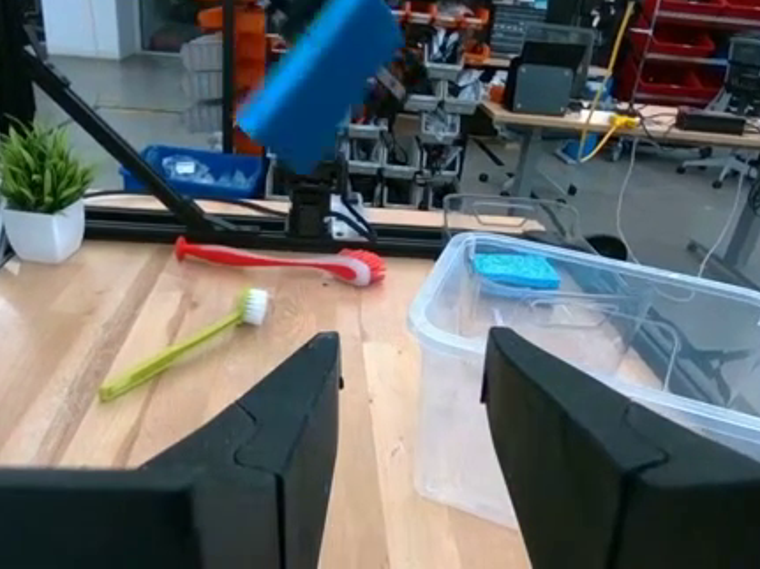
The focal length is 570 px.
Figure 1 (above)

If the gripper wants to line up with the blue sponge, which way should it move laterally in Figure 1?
Right
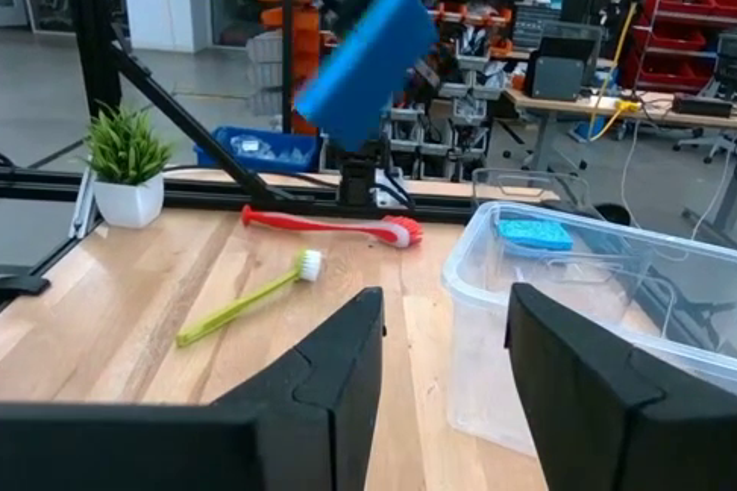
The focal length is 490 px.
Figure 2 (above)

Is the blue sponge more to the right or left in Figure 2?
Right
